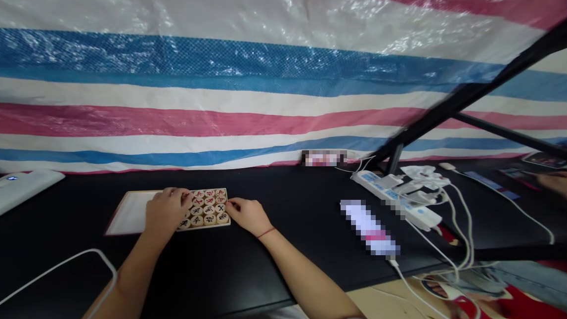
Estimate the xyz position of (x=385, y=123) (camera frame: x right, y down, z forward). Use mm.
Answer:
(291, -143, 540)

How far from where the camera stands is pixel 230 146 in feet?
1.195

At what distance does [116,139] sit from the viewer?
0.245 metres

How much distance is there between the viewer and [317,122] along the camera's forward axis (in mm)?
400

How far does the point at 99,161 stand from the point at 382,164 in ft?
2.977

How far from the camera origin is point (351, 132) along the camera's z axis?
52.6 centimetres

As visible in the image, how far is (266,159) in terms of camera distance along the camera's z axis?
1.716 ft

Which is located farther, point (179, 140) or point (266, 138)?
point (266, 138)

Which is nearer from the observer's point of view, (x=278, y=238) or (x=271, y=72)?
(x=271, y=72)

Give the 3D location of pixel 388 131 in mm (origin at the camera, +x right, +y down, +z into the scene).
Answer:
(317, -116, 577)

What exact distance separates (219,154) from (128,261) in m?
0.301

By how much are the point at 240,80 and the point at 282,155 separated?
36.0cm

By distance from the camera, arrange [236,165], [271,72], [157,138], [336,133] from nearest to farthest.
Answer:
[271,72]
[157,138]
[236,165]
[336,133]

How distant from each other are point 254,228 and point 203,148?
0.254m

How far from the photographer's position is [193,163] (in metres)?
0.365

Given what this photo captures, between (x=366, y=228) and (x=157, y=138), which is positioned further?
(x=366, y=228)

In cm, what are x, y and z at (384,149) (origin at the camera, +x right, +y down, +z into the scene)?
(34.3, -4.9, 64.9)

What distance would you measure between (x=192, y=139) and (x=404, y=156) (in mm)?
788

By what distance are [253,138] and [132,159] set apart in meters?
0.307

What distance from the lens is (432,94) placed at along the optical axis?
0.465m

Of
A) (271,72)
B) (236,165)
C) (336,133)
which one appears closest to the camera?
(271,72)

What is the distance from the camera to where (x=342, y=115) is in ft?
1.382

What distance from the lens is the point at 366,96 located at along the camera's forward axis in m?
0.377
